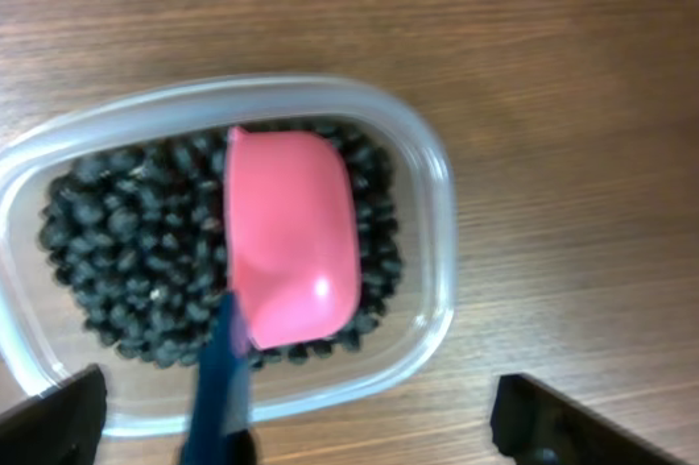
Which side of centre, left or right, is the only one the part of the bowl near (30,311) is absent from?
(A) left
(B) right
(B)

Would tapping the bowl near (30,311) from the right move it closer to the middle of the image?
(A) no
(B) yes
(A)

